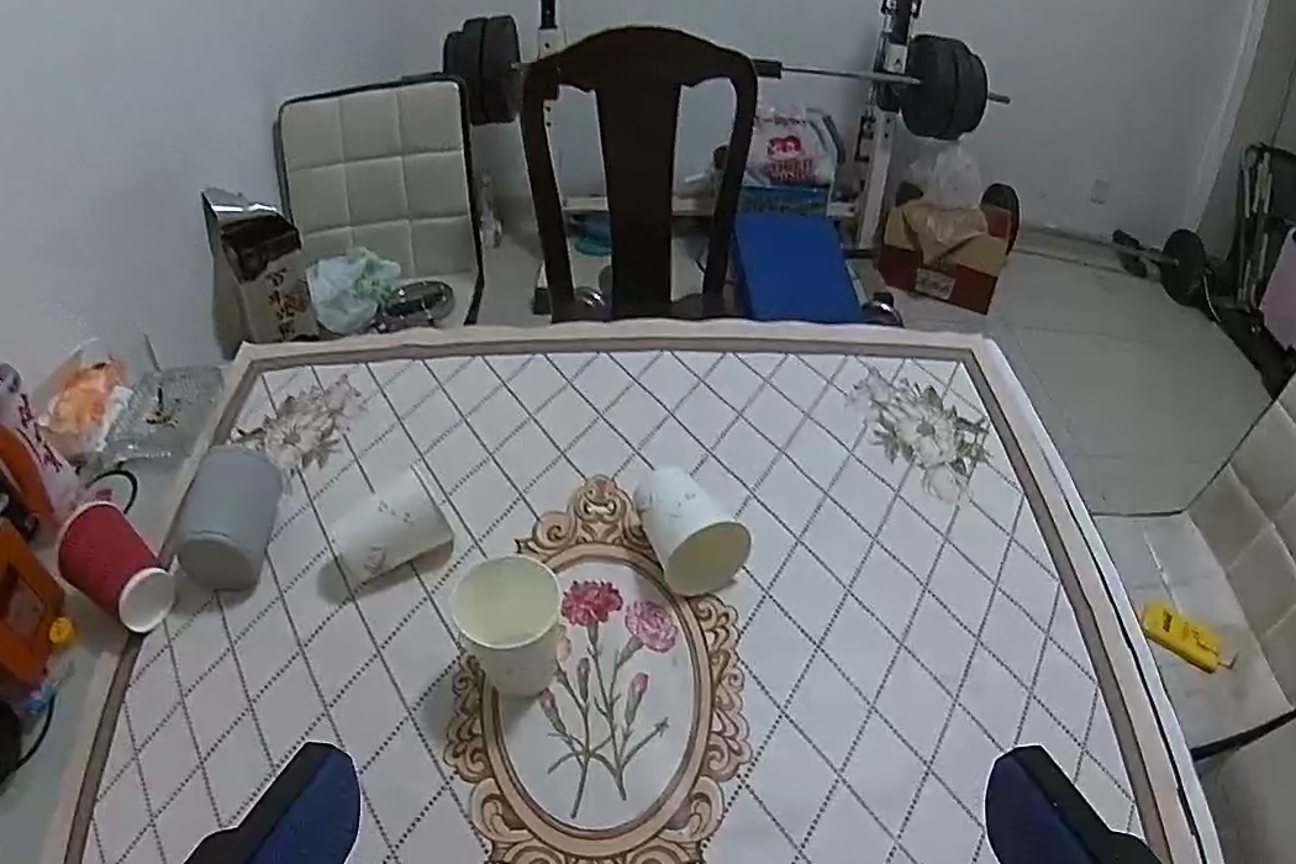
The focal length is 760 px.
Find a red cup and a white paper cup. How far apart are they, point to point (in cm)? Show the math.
Red cup: pixel (104, 556), depth ~ 52.4 cm
White paper cup: pixel (700, 544), depth ~ 57.1 cm
Gap in the image plane ~ 51.0 cm
Depth gap = 57.1 - 52.4 = 4.7 cm
Total distance = sqrt(gap in the image plane**2 + depth gap**2) = sqrt(51.0**2 + 4.7**2) = 51.2 cm
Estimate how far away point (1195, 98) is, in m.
2.059
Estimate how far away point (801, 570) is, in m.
0.626
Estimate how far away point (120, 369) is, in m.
0.735
